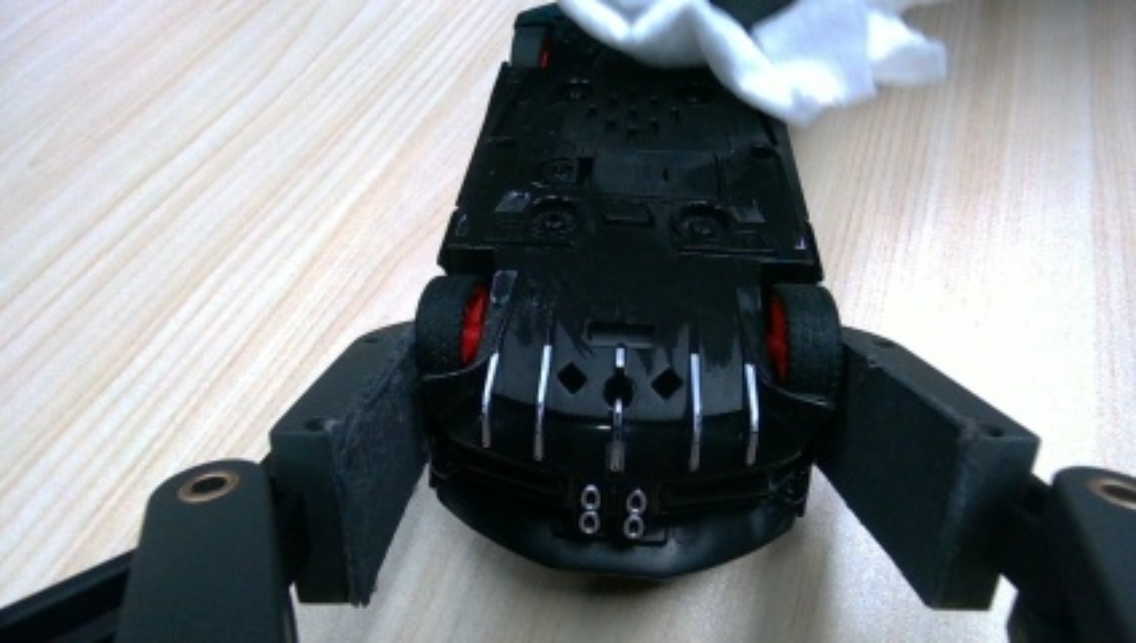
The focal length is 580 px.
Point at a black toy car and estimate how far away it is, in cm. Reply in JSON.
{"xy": [628, 322], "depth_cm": 7.9}
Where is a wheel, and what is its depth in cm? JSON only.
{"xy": [456, 296], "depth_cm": 8.4}
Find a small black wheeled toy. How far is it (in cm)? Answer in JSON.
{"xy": [625, 379], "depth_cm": 7.5}
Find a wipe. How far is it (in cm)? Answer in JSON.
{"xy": [807, 60], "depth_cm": 11.9}
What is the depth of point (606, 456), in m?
0.073
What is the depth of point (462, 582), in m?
0.110
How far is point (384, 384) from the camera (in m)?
0.073
